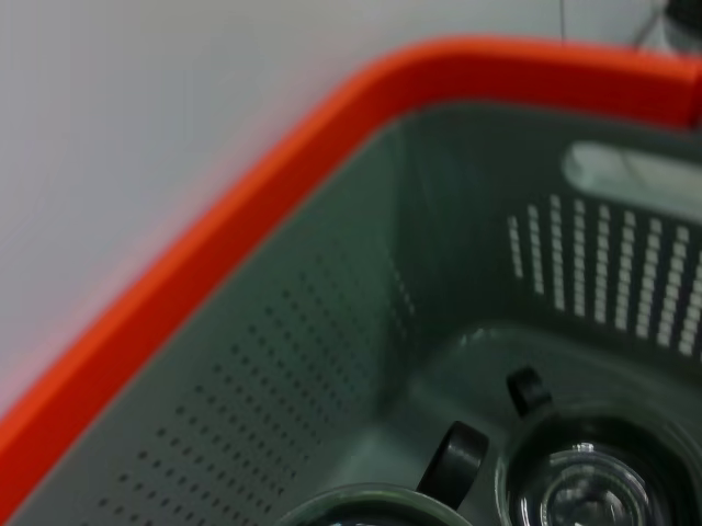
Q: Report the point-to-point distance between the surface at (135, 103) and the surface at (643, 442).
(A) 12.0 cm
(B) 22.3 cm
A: (B) 22.3 cm
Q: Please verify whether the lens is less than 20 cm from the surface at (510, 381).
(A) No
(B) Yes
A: (A) No
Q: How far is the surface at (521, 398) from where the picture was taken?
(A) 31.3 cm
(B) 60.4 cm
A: (A) 31.3 cm
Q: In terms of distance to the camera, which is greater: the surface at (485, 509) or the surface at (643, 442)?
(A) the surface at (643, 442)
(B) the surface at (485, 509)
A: (B) the surface at (485, 509)
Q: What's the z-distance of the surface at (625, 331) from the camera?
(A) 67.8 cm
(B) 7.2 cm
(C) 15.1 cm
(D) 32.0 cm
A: (D) 32.0 cm
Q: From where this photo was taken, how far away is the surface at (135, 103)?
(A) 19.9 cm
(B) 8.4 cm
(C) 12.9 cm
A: (A) 19.9 cm
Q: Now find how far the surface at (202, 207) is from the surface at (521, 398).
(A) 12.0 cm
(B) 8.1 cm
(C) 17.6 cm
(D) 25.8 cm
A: (C) 17.6 cm
